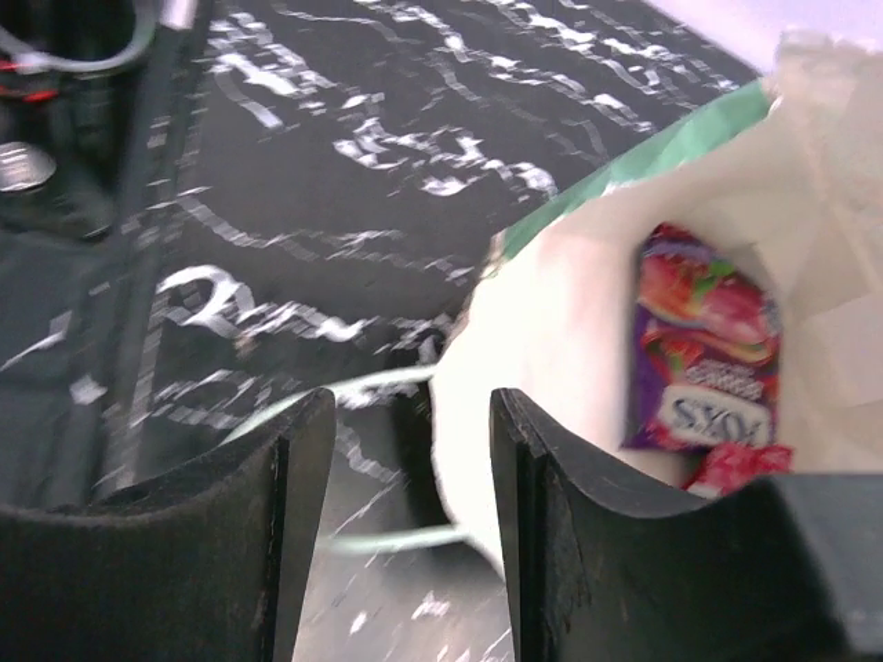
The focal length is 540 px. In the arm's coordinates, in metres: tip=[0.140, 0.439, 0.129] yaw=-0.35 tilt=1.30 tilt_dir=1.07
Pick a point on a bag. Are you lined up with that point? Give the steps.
Bag: pixel (573, 331)
Going straight down, the gripper lands at: (304, 456)
Gap right in the image: about 0.151 m
Gap up in the image: about 0.082 m
Image right, in the arm's axes = (cos(yaw), sin(yaw)) = (cos(-0.35), sin(-0.35)) = (0.939, -0.343)
Image up, in the arm's axes = (-sin(yaw), cos(yaw)) = (0.343, 0.939)
Move = gap right * image right + gap up * image up = 0.151 * (0.939, -0.343) + 0.082 * (0.343, 0.939) = (0.170, 0.025) m
New position = tip + move = (0.140, 0.439) + (0.170, 0.025) = (0.310, 0.464) m
Length of the move = sqrt(0.170^2 + 0.025^2) = 0.172 m
Lined up (within 0.02 m)? 0.172 >= 0.02, so no
